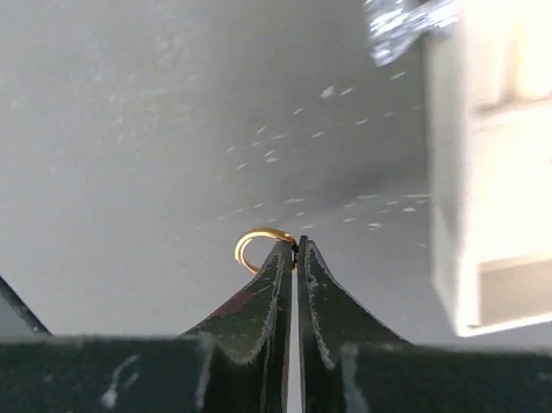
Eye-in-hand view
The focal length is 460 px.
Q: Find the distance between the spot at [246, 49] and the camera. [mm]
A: Somewhere near 130 mm.
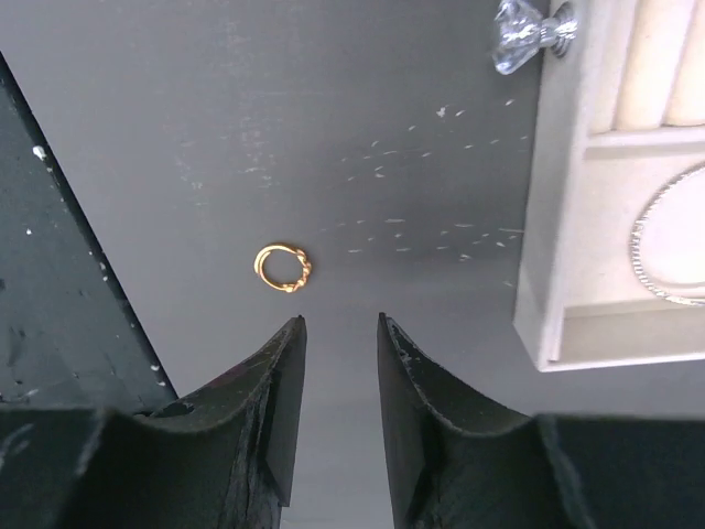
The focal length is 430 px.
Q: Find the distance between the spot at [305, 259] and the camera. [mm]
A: Somewhere near 170 mm.
